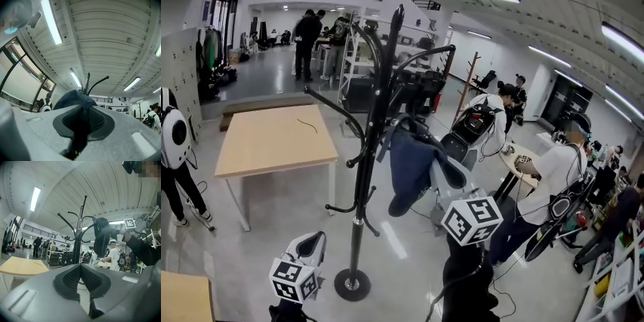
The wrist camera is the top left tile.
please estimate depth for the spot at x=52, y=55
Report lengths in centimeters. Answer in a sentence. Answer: Along the camera's viewing axis, the spot at x=52, y=55 is 163.3cm out.
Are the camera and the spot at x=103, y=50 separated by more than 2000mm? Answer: no
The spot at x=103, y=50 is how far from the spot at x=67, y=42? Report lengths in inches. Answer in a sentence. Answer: Measured in 3D, the distance from the spot at x=67, y=42 to the spot at x=103, y=50 is 39.4in.
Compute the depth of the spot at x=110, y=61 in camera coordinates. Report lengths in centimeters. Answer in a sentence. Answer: The spot at x=110, y=61 lies at roughly 124.7cm from the camera.
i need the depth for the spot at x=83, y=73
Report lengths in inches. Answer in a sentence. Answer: From where the picture was taken, the spot at x=83, y=73 is about 77.1in away.
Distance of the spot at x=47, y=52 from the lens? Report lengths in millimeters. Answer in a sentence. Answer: The spot at x=47, y=52 has a depth from the camera of 1535mm.
